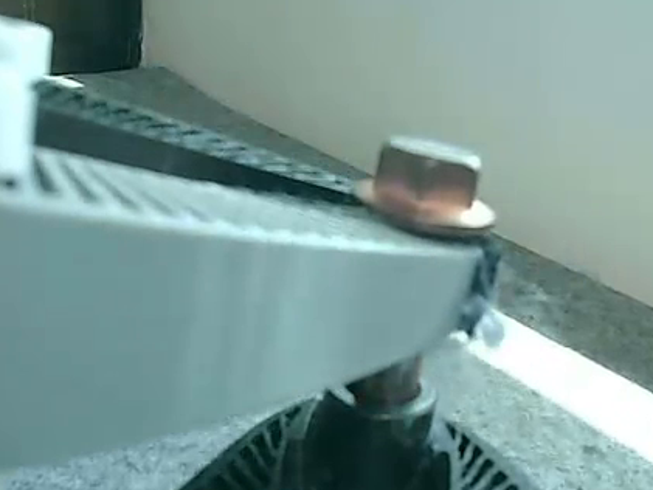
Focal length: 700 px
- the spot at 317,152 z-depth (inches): 25
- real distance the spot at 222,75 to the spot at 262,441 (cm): 63
